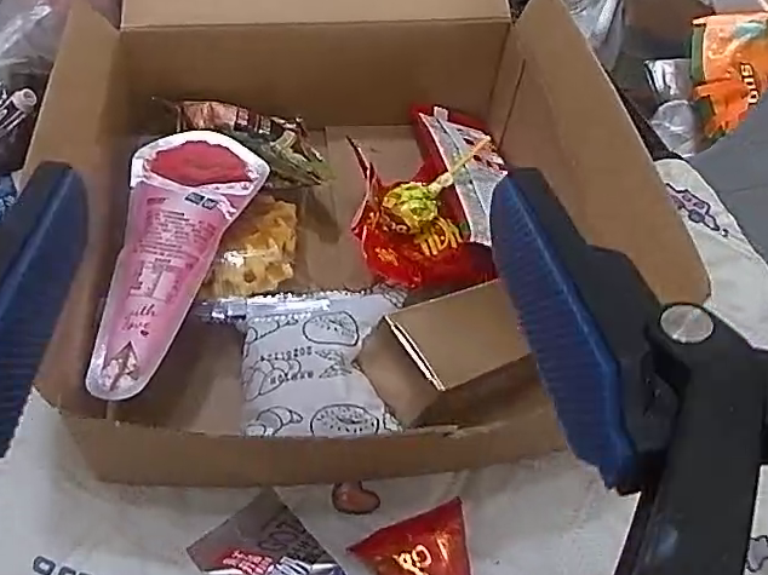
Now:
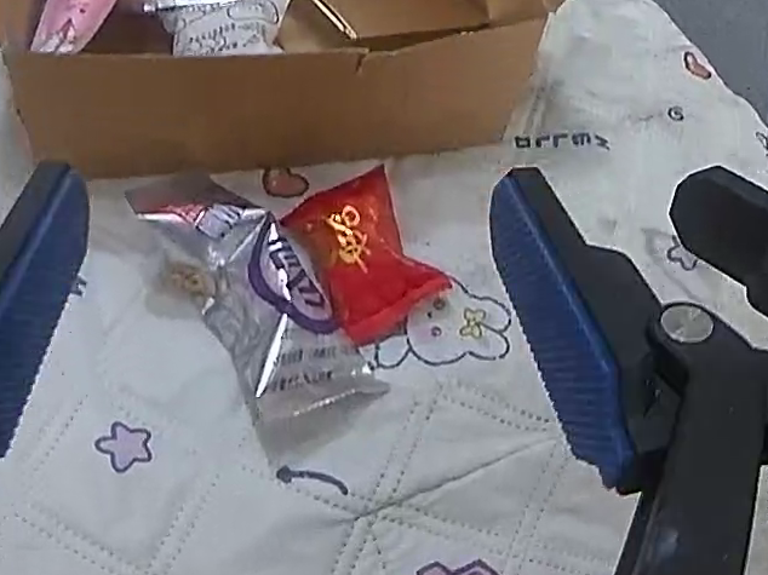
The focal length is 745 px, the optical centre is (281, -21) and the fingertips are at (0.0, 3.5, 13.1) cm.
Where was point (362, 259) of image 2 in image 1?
out of view
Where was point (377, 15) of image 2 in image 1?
[467, 352]
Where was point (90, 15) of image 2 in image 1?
[152, 340]
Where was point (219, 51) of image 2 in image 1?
[293, 381]
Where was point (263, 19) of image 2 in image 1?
[342, 344]
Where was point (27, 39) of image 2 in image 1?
[82, 366]
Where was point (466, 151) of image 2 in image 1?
[549, 458]
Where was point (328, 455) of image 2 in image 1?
out of view
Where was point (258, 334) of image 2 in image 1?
out of view
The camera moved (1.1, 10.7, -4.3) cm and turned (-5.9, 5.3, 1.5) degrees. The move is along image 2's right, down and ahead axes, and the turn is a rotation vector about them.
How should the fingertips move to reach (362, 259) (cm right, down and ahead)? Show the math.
Match in image 1: out of view, so can't triangulate
Estimated depth: about 28.5 cm
Right of the camera: about 3.3 cm
Down from the camera: about 11.3 cm
From the fingertips = (right, down, depth) - fingertips = (3.3, 11.3, 28.5) - (0.0, 3.5, 13.1) = (3.3, 7.8, 15.4) cm
Would the fingertips close on that exact spot? no
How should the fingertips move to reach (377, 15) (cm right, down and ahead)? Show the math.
Match in image 1: (467, 352)
Lens distortion: too large to triangulate
Estimated depth: about 34.2 cm
Right of the camera = (x - centre x) * depth / focal length = (377 - 281) * 34.2 / 745 = 4.4 cm
Down from the camera = (y - centre y) * depth / focal length = (15 - (-21)) * 34.2 / 745 = 1.7 cm
From the fingertips = (right, down, depth) - fingertips = (4.4, 1.7, 34.2) - (0.0, 3.5, 13.1) = (4.4, -1.8, 21.1) cm
Would the fingertips close on that exact spot? no
